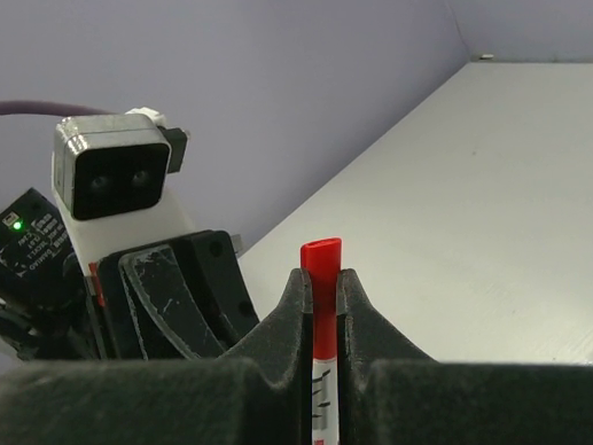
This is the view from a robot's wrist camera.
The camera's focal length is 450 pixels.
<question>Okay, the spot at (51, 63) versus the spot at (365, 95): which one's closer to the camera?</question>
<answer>The spot at (51, 63)</answer>
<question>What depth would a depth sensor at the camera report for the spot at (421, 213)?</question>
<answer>~58.7 centimeters</answer>
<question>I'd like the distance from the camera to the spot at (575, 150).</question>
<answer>~50.5 centimeters</answer>
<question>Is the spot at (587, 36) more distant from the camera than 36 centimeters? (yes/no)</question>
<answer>Yes</answer>
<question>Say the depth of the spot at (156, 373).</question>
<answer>~3.5 centimeters</answer>
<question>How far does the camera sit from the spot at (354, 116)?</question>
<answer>~82.7 centimeters</answer>
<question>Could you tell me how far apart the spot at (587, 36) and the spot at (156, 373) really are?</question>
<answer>~78.9 centimeters</answer>
